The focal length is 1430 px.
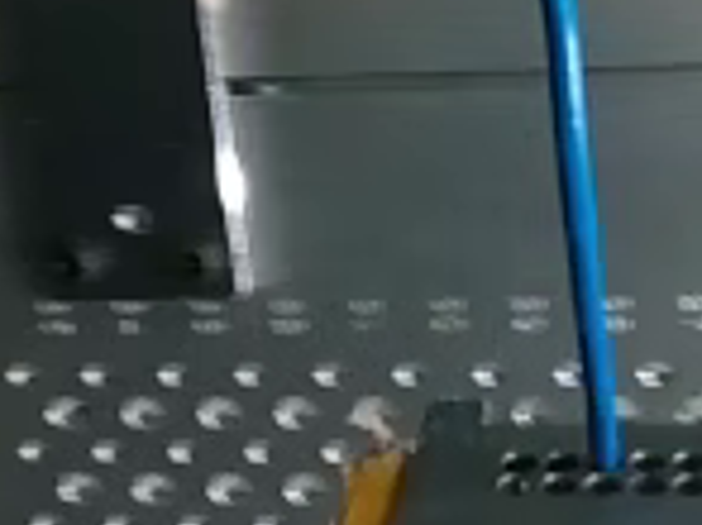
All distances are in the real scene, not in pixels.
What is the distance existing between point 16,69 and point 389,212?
9.4cm

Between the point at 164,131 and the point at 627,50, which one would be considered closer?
the point at 627,50

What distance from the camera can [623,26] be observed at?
316 millimetres

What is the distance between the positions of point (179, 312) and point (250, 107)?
0.179 feet

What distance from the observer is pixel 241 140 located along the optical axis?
1.153 ft

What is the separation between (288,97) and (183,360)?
7.2cm

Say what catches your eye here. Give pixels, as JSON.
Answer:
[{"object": "cable", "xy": [561, 97]}]

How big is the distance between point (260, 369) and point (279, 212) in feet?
0.134

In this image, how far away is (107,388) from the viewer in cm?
37.6

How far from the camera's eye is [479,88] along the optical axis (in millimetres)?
330

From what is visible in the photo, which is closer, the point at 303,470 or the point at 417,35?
the point at 417,35

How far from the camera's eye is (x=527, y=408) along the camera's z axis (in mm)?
343

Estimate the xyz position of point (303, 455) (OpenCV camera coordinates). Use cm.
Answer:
(-1.2, 4.8, 36.4)

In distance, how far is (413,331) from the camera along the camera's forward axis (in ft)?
1.140

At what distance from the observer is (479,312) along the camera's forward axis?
34.1 centimetres

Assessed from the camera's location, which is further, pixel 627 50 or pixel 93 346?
pixel 93 346

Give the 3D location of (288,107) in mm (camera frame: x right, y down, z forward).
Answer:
(-14, -36, 345)

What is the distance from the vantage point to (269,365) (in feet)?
1.186
